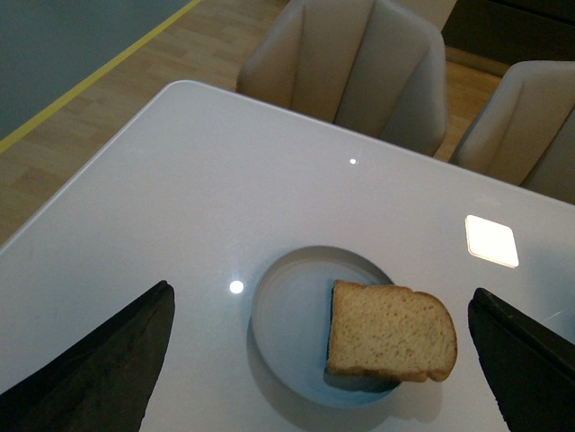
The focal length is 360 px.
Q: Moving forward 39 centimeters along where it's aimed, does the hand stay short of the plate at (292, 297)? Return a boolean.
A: false
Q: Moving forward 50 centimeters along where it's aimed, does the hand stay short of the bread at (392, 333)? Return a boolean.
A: false
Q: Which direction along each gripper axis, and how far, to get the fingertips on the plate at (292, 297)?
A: left 0.2 centimeters, down 23.2 centimeters, forward 25.7 centimeters
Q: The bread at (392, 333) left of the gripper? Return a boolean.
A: false
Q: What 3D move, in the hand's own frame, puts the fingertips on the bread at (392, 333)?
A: right 10.8 centimeters, down 23.5 centimeters, forward 20.2 centimeters
